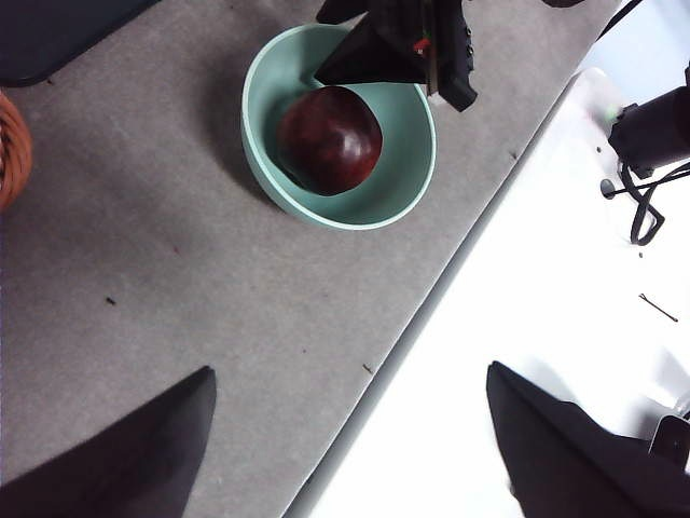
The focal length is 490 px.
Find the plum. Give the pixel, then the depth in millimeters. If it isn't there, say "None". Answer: 329,140, 271 millimetres
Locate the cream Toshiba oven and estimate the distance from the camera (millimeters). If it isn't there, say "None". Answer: None
